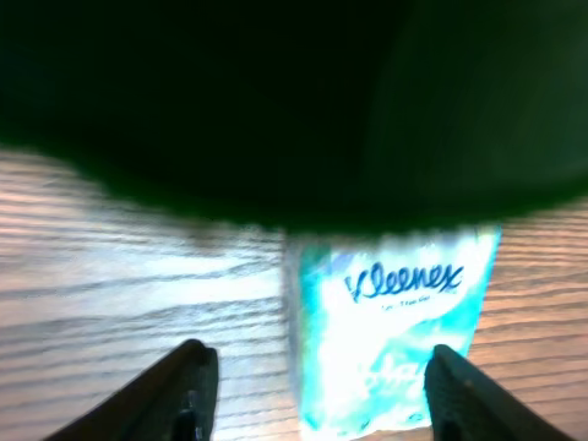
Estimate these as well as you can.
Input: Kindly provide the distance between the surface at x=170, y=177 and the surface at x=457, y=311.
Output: Roughly 8.1 centimeters.
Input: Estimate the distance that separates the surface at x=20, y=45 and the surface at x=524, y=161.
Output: Looks like 13.1 centimeters.
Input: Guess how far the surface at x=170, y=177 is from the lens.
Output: 10.4 centimeters.
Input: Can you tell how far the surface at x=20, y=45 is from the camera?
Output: I'd say 8.6 centimeters.
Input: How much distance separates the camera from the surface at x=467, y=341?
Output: Roughly 10.8 centimeters from the viewpoint.
